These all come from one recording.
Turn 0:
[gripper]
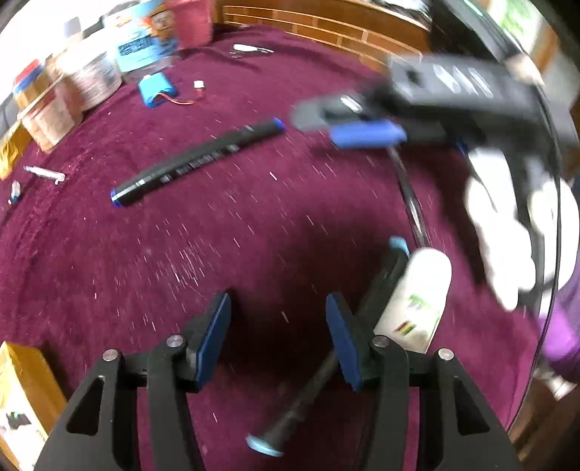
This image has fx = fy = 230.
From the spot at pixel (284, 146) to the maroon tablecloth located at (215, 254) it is 4 inches.
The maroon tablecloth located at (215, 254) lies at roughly 6 inches from the camera.
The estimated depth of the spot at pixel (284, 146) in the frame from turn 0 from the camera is 7 inches.
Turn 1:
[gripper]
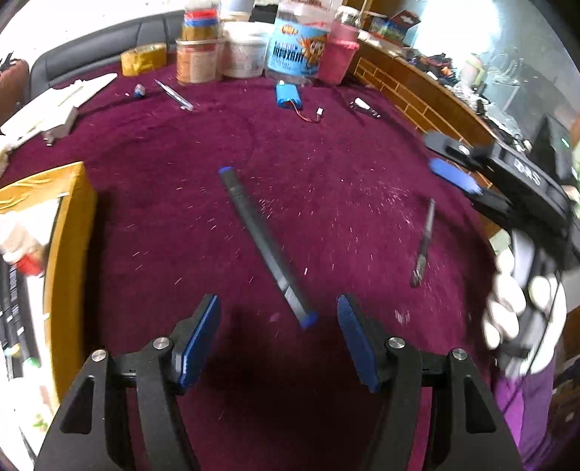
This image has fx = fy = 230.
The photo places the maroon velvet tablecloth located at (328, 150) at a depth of 11 inches.
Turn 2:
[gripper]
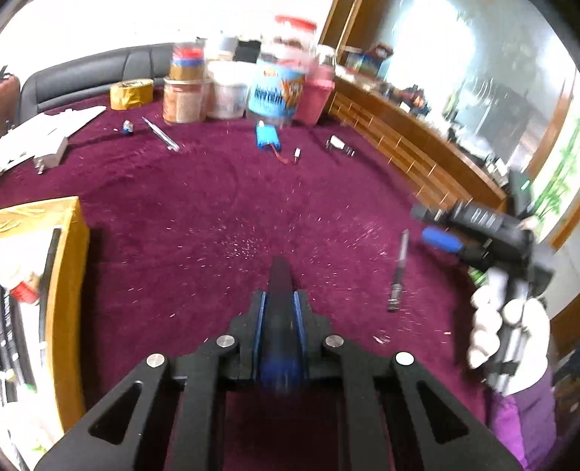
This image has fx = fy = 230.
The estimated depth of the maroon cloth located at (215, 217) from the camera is 9 inches.
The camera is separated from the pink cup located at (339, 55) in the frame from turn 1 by 13 inches.
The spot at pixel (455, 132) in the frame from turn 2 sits 27 inches from the camera.
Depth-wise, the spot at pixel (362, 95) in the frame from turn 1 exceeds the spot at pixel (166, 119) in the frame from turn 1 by 6 inches.
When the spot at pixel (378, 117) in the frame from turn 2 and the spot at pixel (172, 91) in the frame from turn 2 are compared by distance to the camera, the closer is the spot at pixel (172, 91) in the frame from turn 2.
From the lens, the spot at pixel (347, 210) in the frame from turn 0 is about 7 inches away.
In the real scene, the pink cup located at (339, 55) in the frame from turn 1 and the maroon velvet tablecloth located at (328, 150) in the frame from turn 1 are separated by 10 inches, point to point.
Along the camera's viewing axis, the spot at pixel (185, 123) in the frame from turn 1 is 9 inches out.
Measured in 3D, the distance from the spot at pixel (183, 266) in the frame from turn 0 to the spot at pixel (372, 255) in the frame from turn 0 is 5 inches.
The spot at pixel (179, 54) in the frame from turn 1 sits 10 inches from the camera.
